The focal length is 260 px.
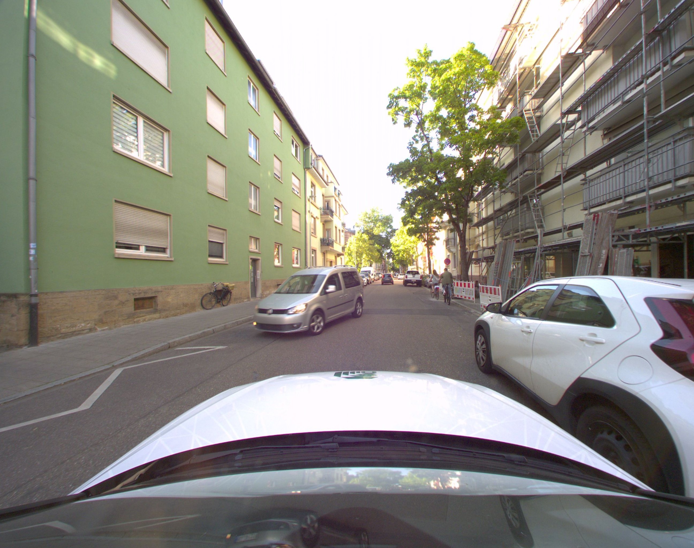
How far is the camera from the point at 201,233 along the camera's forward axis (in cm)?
1067

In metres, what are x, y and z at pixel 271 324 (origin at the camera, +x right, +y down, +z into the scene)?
(-2.07, 1.34, 6.69)

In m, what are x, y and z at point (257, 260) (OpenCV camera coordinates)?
(-5.60, -0.69, 15.35)

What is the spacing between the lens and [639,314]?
5.50 feet

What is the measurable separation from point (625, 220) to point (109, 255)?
605 inches

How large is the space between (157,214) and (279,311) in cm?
605

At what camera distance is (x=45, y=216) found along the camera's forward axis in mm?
5886

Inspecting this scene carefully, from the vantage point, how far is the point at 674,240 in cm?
617

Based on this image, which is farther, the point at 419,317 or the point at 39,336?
the point at 419,317

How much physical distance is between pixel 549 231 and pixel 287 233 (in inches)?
619

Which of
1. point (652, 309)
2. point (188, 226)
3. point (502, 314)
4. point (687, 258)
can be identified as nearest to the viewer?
point (652, 309)

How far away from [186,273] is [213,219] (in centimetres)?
281

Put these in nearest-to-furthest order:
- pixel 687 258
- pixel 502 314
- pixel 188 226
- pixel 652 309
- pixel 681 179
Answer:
pixel 652 309 < pixel 502 314 < pixel 681 179 < pixel 188 226 < pixel 687 258

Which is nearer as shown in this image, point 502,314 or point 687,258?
point 502,314

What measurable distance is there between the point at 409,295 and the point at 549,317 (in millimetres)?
15796

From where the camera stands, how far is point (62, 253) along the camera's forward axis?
618 centimetres

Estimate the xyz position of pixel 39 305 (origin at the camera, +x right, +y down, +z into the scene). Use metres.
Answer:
(-6.81, 0.71, 5.67)

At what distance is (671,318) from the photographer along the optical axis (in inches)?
61.5

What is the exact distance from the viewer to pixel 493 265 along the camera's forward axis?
1283 centimetres

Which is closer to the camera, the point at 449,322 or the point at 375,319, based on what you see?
the point at 449,322

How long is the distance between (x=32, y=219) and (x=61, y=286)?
1.58 meters

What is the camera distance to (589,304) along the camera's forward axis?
2.00 metres

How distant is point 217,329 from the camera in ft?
25.8
